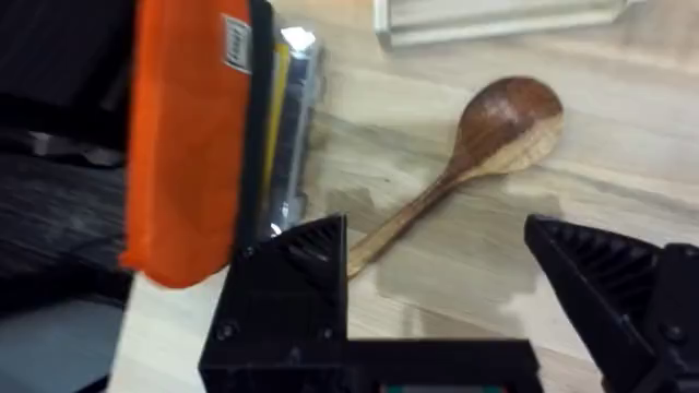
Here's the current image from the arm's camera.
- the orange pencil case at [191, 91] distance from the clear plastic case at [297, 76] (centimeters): 10
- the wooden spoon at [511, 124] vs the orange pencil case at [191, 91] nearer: orange pencil case
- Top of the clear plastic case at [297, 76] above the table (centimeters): 4
